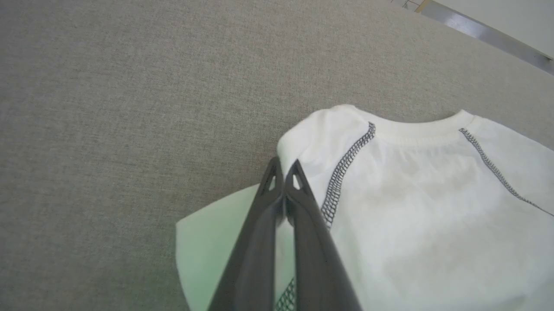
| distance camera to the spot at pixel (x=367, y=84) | 19.6 cm |
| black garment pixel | not visible |
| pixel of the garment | (x=433, y=207) |
